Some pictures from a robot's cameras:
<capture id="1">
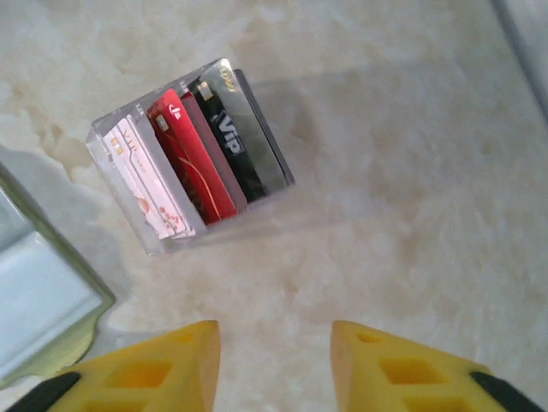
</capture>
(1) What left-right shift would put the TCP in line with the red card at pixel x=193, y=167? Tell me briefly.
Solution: Should be 0.056 meters to the left.
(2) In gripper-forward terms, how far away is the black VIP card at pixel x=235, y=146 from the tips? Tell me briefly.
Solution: It's 0.163 meters.
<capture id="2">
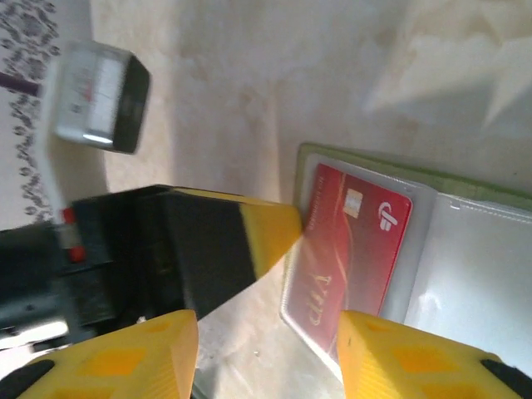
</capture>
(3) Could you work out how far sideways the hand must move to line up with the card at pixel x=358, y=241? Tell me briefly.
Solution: Probably 0.038 meters to the right.
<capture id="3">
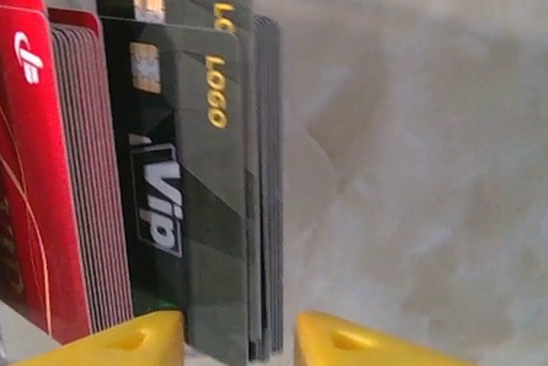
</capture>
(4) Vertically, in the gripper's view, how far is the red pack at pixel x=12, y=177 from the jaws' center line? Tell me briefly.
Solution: A correction of 0.003 meters up.
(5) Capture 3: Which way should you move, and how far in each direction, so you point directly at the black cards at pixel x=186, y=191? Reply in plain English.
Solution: 0.012 meters to the left and 0.002 meters up to line up with the black cards at pixel x=186, y=191.
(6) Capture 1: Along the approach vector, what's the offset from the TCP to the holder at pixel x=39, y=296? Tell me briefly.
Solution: Estimated 0.137 meters.
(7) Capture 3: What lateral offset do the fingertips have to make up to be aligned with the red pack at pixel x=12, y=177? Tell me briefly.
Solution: About 0.053 meters to the left, I think.
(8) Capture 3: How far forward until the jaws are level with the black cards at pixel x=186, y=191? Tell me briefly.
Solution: The black cards at pixel x=186, y=191 are 0.043 meters ahead.
